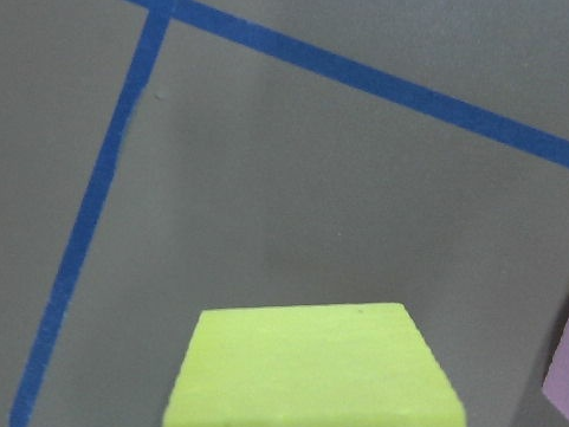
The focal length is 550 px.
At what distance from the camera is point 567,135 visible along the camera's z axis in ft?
0.736

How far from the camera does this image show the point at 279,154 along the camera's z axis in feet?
0.764

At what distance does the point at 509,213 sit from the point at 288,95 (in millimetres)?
104

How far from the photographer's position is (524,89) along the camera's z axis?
22.3 cm

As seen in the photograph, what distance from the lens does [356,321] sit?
165mm

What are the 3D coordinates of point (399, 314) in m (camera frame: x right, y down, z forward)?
(0.034, 0.030, 0.167)

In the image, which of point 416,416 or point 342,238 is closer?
point 416,416

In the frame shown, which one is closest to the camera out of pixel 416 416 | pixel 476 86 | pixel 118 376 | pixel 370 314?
pixel 416 416

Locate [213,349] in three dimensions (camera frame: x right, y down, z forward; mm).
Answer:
(-19, 37, 151)

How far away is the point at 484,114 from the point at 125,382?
0.196m

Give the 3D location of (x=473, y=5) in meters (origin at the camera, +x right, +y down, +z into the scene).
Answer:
(0.077, -0.085, 0.220)

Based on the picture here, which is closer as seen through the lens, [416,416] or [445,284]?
[416,416]

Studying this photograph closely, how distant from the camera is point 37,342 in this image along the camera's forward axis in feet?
0.820

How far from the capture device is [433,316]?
9.33 inches

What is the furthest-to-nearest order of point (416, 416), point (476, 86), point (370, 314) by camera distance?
point (476, 86), point (370, 314), point (416, 416)

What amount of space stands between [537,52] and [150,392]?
221 millimetres

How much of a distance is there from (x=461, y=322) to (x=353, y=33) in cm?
13.0

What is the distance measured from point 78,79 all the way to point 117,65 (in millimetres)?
19

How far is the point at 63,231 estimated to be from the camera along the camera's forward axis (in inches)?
9.56

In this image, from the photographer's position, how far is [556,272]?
0.759ft

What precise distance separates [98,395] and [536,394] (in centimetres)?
19.2

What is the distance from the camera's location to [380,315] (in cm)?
16.7
